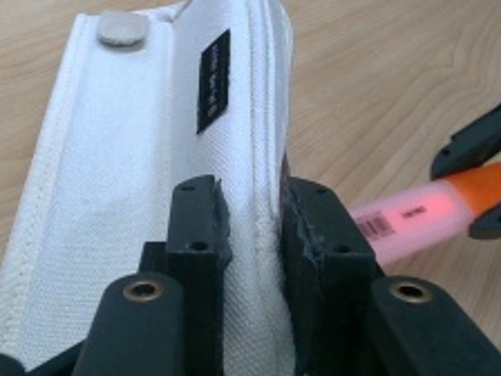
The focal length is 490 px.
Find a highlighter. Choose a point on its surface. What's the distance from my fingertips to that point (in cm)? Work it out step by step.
Where the fingertips would meet: at (262, 235), depth ≈ 11.2 cm
Highlighter: at (419, 213), depth ≈ 19.3 cm
Ahead = object depth - fingertip depth = 19.3 - 11.2 = 8.1 cm
Right of the fingertips ≈ 7.0 cm
Down from the fingertips ≈ -0.7 cm
Straight-line distance = √(ahead² + right² + down²) = √(8.1² + 7.0² + (-0.7)²) = 10.7 cm
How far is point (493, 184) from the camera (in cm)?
20.1
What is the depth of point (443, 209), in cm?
19.5
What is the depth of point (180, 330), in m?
0.07
